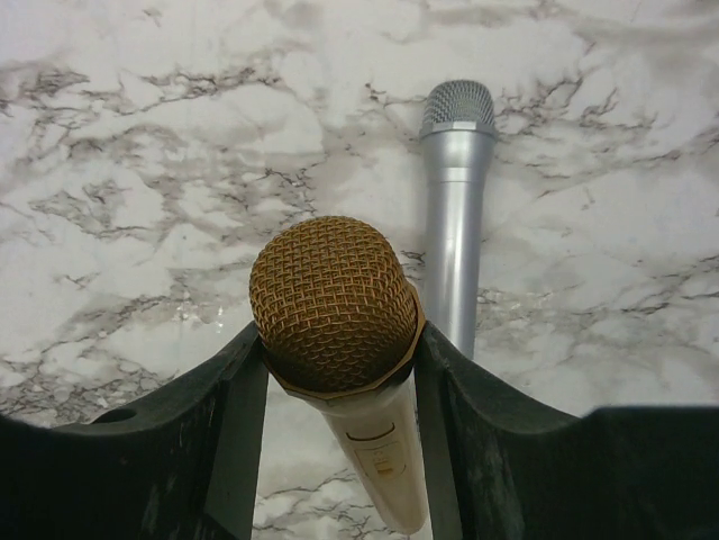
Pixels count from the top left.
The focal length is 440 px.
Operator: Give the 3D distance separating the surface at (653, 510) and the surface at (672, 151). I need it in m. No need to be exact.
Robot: ~0.34 m.
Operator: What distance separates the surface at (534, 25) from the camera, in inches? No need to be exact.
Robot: ~12 in.
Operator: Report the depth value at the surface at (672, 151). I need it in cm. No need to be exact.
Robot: ~30 cm.
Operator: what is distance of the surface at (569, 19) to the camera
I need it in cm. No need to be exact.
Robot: ~31 cm.
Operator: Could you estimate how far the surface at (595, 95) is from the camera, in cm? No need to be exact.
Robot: ~30 cm.
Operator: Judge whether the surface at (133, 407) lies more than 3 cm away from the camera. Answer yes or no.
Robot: Yes.
